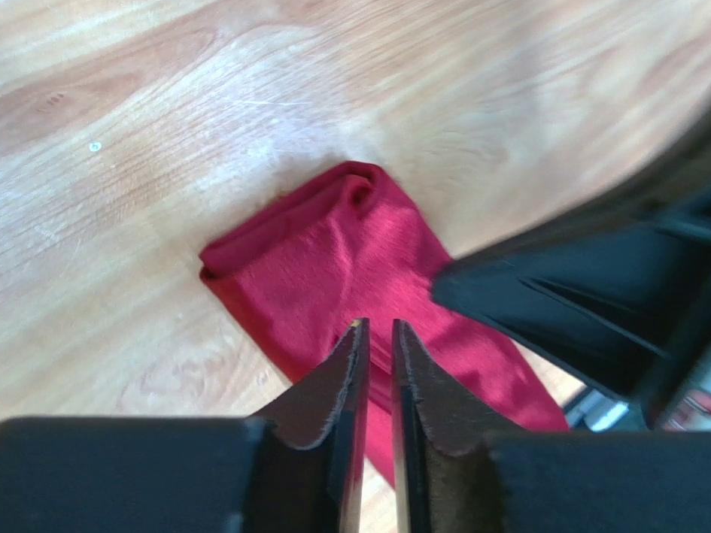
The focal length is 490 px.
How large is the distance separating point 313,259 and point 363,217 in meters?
0.026

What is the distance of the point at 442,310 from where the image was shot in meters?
0.220

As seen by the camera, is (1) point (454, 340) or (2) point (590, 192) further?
(2) point (590, 192)

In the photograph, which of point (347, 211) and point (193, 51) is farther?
point (347, 211)

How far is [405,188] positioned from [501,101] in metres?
0.061

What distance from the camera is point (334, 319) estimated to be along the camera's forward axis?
19.3cm

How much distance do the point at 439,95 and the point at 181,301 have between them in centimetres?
13.1

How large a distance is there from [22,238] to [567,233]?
170 mm

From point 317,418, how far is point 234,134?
12.4 cm

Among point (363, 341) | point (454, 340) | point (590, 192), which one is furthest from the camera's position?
point (590, 192)

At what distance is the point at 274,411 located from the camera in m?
0.082

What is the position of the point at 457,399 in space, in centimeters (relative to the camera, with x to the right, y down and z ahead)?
(1.9, 2.4, 8.7)

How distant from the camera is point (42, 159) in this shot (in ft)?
0.497

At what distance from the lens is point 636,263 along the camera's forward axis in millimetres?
144

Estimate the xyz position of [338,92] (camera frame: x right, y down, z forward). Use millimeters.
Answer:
(-6, -65, 184)

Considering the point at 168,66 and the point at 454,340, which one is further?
the point at 454,340

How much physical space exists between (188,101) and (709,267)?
0.166 m

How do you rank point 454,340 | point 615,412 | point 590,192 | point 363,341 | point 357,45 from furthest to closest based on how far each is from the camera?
point 615,412 → point 590,192 → point 454,340 → point 357,45 → point 363,341

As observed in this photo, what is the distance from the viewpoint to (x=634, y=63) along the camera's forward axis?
245 mm

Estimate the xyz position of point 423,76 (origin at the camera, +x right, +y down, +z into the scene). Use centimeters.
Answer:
(2.8, -7.7, 19.7)

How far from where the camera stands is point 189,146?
0.168 m

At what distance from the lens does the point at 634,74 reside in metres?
0.247

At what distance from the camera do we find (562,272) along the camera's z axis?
6.13 inches
